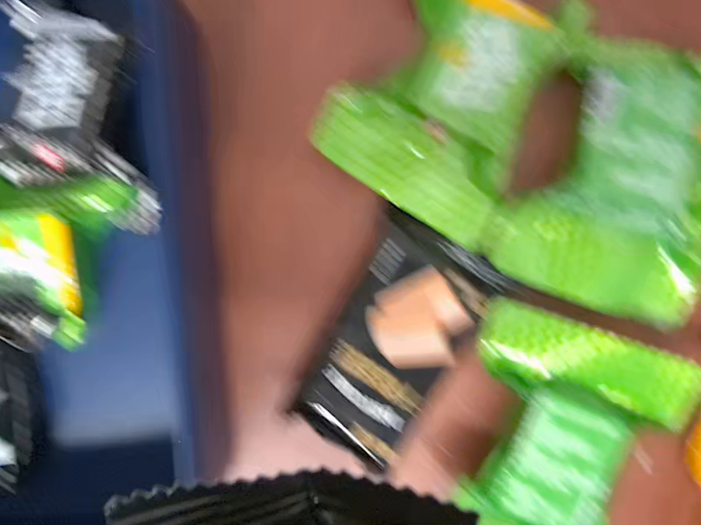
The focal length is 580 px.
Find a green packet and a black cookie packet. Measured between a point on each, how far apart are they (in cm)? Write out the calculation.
Green packet: pixel (607, 238), depth: about 19.8 cm
Black cookie packet: pixel (416, 303), depth: about 20.2 cm
Difference across the image: about 6.7 cm
Depth difference = 20.2 - 19.8 = 0.4 cm
Distance = sqrt(difference across the image^2 + depth difference^2) = sqrt(6.7^2 + 0.4^2) = 6.7 cm
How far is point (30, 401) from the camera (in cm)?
21.9
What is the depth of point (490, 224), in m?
0.203
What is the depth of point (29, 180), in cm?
20.7
